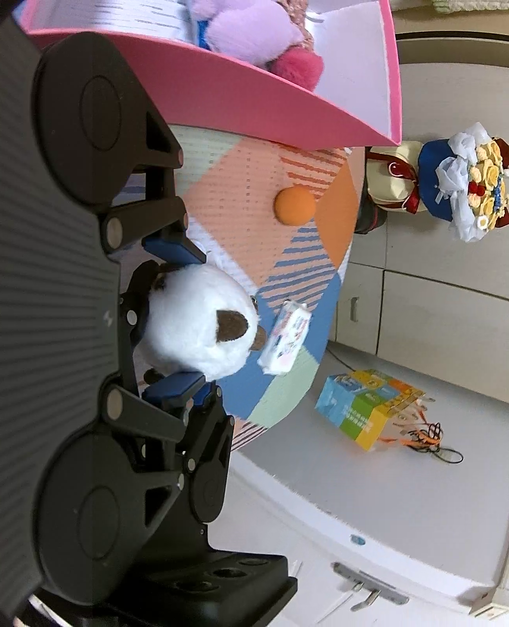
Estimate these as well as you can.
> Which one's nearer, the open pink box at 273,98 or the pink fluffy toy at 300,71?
the open pink box
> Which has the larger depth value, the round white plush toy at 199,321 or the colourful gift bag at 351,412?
the colourful gift bag
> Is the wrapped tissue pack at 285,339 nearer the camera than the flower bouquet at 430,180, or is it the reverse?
the wrapped tissue pack
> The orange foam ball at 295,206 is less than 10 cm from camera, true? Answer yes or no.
no
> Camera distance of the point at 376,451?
64.5 cm
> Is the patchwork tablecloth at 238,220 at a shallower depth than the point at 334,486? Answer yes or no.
yes
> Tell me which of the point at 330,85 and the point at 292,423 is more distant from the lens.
the point at 292,423
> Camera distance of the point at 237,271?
26.6 cm
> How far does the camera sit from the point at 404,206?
61.3 cm
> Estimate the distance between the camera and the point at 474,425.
69.4 cm
